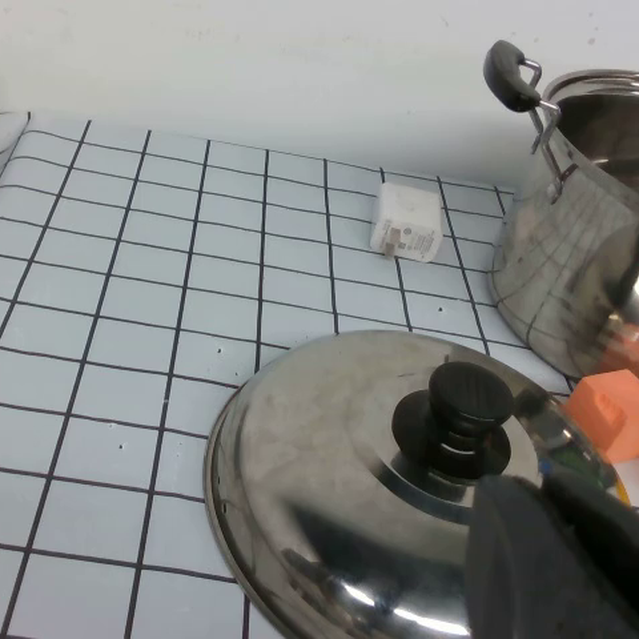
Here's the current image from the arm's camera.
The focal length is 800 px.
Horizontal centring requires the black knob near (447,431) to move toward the left.
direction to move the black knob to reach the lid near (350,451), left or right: left
